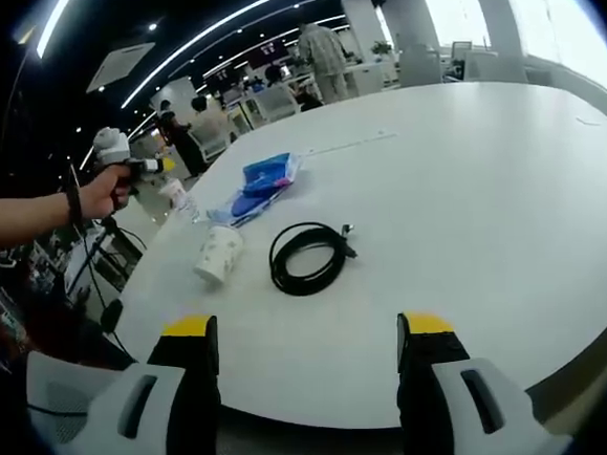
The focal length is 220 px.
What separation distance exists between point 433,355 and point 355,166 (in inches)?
16.70

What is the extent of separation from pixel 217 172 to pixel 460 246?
2.677ft

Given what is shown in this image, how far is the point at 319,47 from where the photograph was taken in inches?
75.23

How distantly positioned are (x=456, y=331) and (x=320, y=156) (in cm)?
49.0

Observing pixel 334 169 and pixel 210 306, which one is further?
pixel 334 169

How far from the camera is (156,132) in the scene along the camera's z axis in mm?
4114

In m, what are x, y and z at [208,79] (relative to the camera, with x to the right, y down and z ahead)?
(-1.629, -2.508, 2.881)

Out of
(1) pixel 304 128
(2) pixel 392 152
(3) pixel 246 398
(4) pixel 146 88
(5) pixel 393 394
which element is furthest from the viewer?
(4) pixel 146 88

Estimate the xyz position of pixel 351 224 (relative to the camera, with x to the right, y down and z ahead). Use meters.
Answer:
(0.072, -0.004, 0.324)

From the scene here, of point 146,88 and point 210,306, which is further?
point 146,88

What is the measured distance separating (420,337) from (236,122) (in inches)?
158.38

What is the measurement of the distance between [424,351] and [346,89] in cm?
290.8

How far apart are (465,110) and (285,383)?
80.6cm

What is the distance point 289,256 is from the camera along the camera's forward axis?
324 mm

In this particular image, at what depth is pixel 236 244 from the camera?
346 millimetres

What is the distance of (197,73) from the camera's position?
4.122 metres

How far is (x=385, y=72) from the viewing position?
2306 millimetres

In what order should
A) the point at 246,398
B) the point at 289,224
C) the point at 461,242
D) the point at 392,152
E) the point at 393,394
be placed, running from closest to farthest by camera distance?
the point at 393,394 → the point at 246,398 → the point at 461,242 → the point at 289,224 → the point at 392,152

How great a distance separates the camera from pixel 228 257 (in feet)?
1.079

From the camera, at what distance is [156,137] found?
4112 mm

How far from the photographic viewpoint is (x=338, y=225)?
33.4 centimetres

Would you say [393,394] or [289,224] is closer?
[393,394]

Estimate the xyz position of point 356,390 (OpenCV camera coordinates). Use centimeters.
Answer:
(4.9, 15.1, 16.0)
